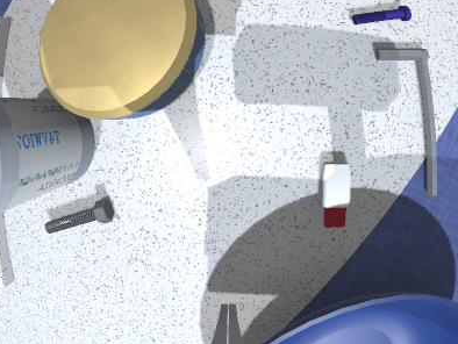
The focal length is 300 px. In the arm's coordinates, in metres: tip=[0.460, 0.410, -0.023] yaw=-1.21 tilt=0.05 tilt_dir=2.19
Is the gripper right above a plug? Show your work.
Plug: pixel (335, 193)
Where the gripper would land: (234, 256)
Gap right in the picture ~ 0.054 m
Gap up in the picture ~ 0.043 m
Picture right, in the arm's axes = (cos(yaw), sin(yaw)) = (cos(-1.21), sin(-1.21)) = (0.353, -0.936)
Picture up, in the arm's axes = (-sin(yaw), cos(yaw)) = (0.936, 0.353)
Move = gap right * picture right + gap up * picture up = 0.054 * (0.353, -0.936) + 0.043 * (0.936, 0.353) = (0.059, -0.035) m
Goal = tip + move = (0.460, 0.410) + (0.059, -0.035) = (0.519, 0.375) m
Length of the move = sqrt(0.059**2 + (-0.035)**2) = 0.069 m
Lined up (within 0.02 m)? 0.069 >= 0.02, so no
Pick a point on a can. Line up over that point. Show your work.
Can: pixel (120, 51)
Where the gripper would land: (234, 256)
Gap right in the picture ~ -0.052 m
Gap up in the picture ~ 0.111 m
Picture right, in the arm's axes = (cos(yaw), sin(yaw)) = (cos(-1.21), sin(-1.21)) = (0.353, -0.936)
Picture up, in the arm's axes = (-sin(yaw), cos(yaw)) = (0.936, 0.353)
Move = gap right * picture right + gap up * picture up = -0.052 * (0.353, -0.936) + 0.111 * (0.936, 0.353) = (0.086, 0.088) m
Goal = tip + move = (0.460, 0.410) + (0.086, 0.088) = (0.546, 0.498) m
Length of the move = sqrt(0.086**2 + 0.088**2) = 0.123 m
Lined up before moving (within 0.02 m)? 0.123 >= 0.02, so no
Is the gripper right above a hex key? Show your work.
Hex key: pixel (427, 105)
Where the gripper would land: (234, 256)
Gap right in the picture ~ 0.107 m
Gap up in the picture ~ 0.097 m
Picture right, in the arm's axes = (cos(yaw), sin(yaw)) = (cos(-1.21), sin(-1.21)) = (0.353, -0.936)
Picture up, in the arm's axes = (-sin(yaw), cos(yaw)) = (0.936, 0.353)
Move = gap right * picture right + gap up * picture up = 0.107 * (0.353, -0.936) + 0.097 * (0.936, 0.353) = (0.129, -0.066) m
Goal = tip + move = (0.460, 0.410) + (0.129, -0.066) = (0.589, 0.344) m
Length of the move = sqrt(0.129**2 + (-0.066)**2) = 0.145 m
Lined up (within 0.02 m)? 0.145 >= 0.02, so no
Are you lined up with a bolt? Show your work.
Bolt: pixel (99, 214)
Where the gripper would land: (234, 256)
Gap right in the picture ~ -0.078 m
Gap up in the picture ~ 0.026 m
Picture right, in the arm's axes = (cos(yaw), sin(yaw)) = (cos(-1.21), sin(-1.21)) = (0.353, -0.936)
Picture up, in the arm's axes = (-sin(yaw), cos(yaw)) = (0.936, 0.353)
Move = gap right * picture right + gap up * picture up = -0.078 * (0.353, -0.936) + 0.026 * (0.936, 0.353) = (-0.003, 0.082) m
Goal = tip + move = (0.460, 0.410) + (-0.003, 0.082) = (0.457, 0.492) m
Length of the move = sqrt((-0.003)**2 + 0.082**2) = 0.082 m
Lined up (within 0.02 m)? 0.082 >= 0.02, so no
